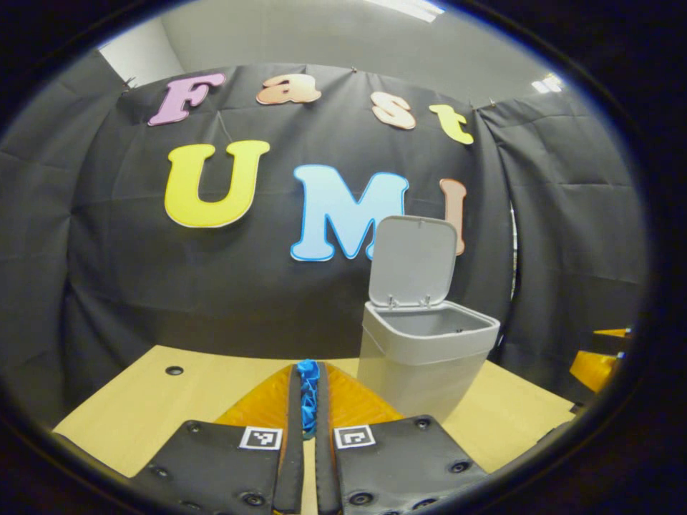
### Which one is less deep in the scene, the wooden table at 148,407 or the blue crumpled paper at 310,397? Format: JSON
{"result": "blue crumpled paper"}

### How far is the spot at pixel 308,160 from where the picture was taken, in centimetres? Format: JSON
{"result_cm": 72}

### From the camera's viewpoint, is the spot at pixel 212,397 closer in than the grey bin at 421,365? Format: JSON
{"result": false}

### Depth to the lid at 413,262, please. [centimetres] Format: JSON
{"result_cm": 51}

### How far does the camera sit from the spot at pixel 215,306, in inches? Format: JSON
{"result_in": 25}

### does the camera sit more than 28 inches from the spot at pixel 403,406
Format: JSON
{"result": false}

